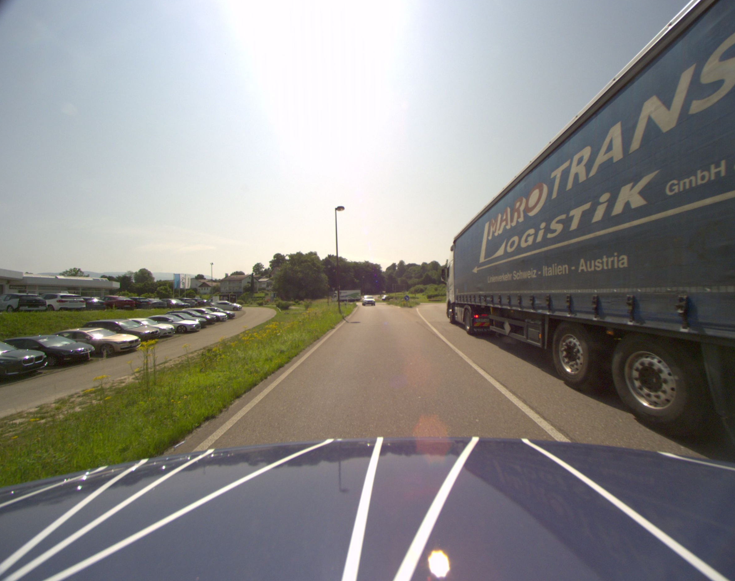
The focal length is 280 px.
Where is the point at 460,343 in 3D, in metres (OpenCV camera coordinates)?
(3.01, 1.72, 8.86)

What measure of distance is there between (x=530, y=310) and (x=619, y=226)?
2443 millimetres

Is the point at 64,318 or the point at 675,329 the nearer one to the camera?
the point at 675,329

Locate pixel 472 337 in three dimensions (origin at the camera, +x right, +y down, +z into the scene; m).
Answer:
(3.85, 1.71, 10.07)

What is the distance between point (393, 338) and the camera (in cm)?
1022

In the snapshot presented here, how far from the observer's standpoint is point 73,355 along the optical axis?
50.8 ft

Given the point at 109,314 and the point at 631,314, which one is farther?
the point at 109,314

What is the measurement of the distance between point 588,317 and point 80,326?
3094 cm

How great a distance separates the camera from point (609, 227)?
3.20 meters

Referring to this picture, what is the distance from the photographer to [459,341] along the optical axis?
9127 mm

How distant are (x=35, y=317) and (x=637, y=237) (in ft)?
104

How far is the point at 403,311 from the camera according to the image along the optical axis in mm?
24662

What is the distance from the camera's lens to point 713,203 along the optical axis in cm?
214

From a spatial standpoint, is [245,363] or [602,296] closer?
[602,296]

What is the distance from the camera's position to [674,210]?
246 cm

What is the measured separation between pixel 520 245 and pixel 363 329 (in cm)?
891

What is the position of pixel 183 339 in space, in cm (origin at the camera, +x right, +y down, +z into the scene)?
(-1447, 387, 2298)

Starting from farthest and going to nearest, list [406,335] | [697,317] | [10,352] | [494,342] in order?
[10,352] → [406,335] → [494,342] → [697,317]

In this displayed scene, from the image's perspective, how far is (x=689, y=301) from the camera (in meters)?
2.32

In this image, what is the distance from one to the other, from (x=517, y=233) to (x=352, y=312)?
832 inches

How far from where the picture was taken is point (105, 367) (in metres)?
15.1

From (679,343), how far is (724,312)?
461mm

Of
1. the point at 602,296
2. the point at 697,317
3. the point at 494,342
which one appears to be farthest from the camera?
the point at 494,342
